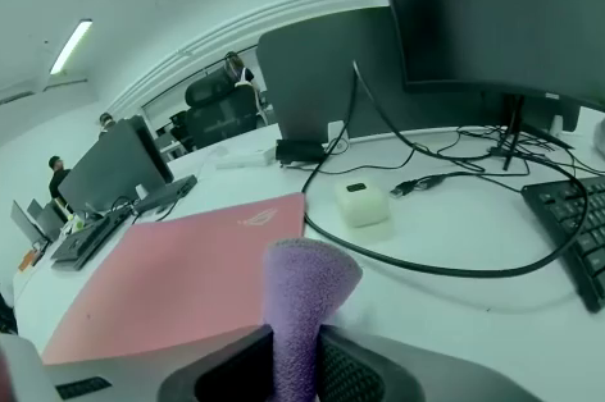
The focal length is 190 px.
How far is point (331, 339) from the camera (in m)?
0.081
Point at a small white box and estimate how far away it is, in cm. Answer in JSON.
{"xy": [363, 202], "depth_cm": 18.4}
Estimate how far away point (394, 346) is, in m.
0.067
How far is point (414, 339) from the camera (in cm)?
10.4
